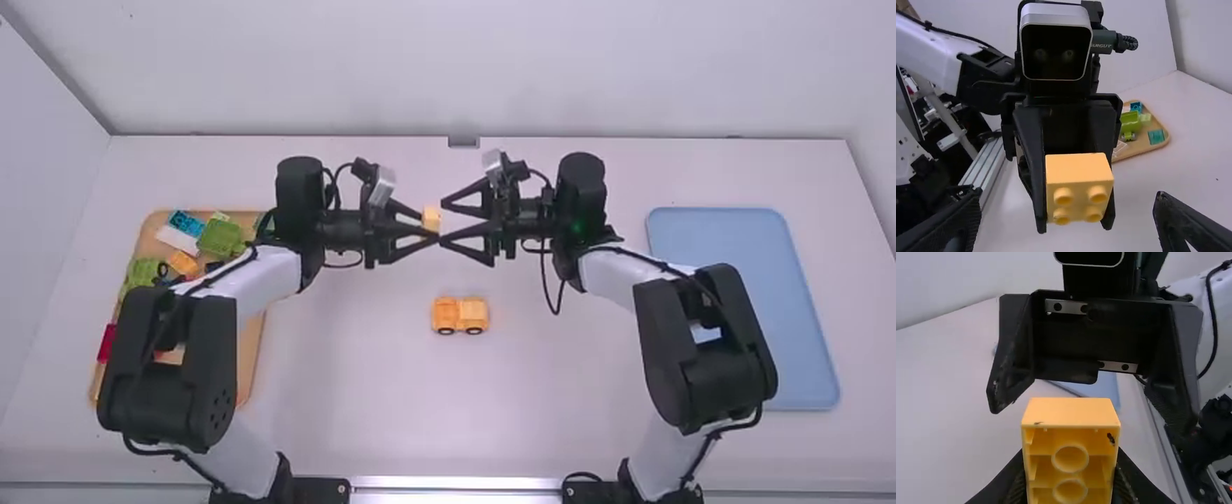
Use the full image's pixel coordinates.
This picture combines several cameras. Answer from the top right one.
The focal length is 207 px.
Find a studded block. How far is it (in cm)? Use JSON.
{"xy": [1079, 186], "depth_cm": 9.6}
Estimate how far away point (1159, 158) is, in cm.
43.2
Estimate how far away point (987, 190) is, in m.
0.56
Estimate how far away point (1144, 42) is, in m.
0.73
